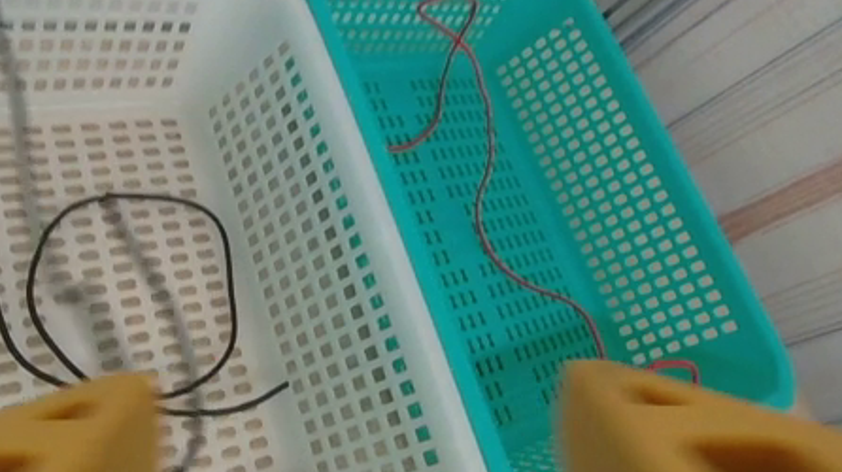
Say whether the white basket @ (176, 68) is less than 20 centimeters from the pincer tips. no
